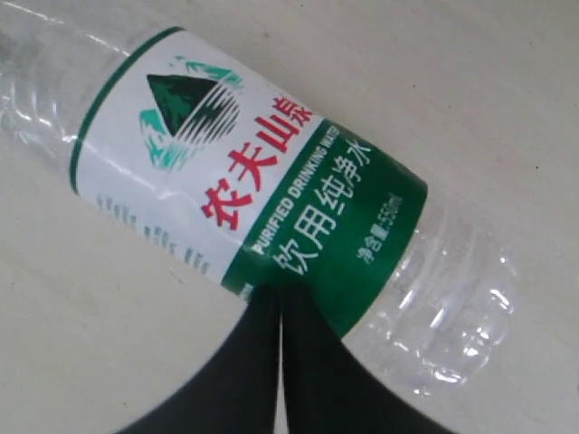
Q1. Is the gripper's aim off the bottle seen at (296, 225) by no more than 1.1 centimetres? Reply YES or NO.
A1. NO

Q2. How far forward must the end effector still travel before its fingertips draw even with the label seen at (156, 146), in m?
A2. 0.023 metres

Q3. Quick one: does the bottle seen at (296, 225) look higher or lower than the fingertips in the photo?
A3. Higher

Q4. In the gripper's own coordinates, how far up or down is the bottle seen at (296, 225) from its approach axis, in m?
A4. Up: 0.025 metres

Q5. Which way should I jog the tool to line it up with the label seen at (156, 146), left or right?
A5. Left

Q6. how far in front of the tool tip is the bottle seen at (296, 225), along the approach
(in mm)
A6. 5 millimetres

